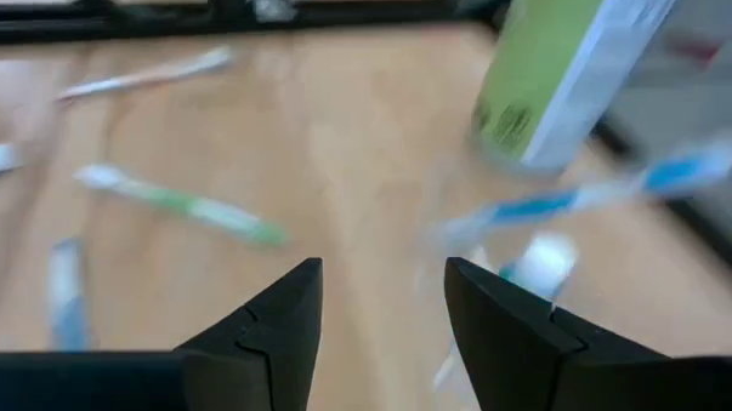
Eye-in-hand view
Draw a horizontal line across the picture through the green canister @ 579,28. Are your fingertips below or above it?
below
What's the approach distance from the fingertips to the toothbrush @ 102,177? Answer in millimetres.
228 mm
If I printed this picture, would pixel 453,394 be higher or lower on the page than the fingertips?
lower
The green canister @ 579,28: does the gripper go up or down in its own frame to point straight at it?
up
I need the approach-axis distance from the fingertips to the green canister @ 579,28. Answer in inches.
8.1 in
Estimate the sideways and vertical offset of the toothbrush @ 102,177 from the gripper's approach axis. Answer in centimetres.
left: 22.1 cm and down: 4.0 cm
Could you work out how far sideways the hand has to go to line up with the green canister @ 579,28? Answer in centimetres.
right: 15.4 cm
